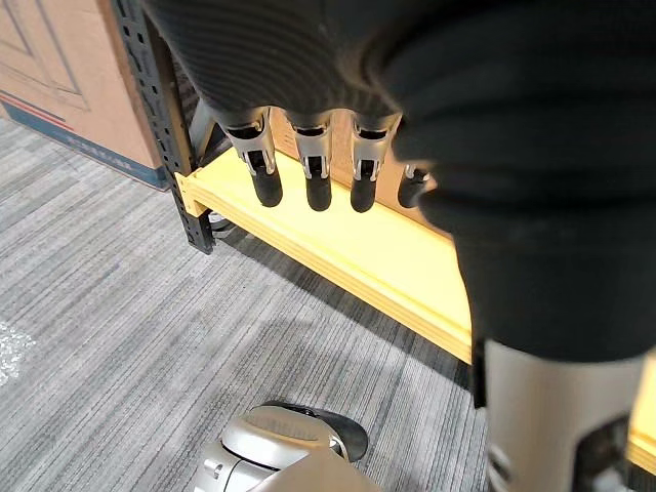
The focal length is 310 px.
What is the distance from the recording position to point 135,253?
0.655 meters

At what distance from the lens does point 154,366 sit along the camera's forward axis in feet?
1.796

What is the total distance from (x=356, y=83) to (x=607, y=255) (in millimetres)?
56

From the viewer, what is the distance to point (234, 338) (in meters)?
0.589

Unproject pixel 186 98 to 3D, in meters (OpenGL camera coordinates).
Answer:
(-0.235, 0.245, -0.486)

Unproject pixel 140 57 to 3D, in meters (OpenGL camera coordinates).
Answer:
(-0.262, 0.265, -0.416)

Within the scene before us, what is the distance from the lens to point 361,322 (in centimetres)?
64.5

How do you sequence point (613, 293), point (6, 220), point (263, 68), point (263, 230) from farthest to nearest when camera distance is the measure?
point (6, 220)
point (263, 230)
point (263, 68)
point (613, 293)

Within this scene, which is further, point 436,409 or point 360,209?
point 436,409

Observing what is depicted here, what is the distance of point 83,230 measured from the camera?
666 millimetres

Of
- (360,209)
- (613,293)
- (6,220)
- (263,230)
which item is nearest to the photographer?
(613,293)

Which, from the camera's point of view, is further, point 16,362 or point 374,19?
point 16,362

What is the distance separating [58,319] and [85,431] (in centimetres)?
20.8

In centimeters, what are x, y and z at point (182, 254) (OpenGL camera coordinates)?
(-33.1, 0.3, -66.9)

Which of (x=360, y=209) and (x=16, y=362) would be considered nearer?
(x=360, y=209)

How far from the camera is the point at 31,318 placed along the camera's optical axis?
557 millimetres

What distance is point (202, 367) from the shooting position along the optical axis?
0.557 meters

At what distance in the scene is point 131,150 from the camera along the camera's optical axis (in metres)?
0.686

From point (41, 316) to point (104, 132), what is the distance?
0.397 meters

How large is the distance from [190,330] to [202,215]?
0.220m

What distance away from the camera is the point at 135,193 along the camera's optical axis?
0.742 metres

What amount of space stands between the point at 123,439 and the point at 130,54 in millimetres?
568

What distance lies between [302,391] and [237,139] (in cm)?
53.0
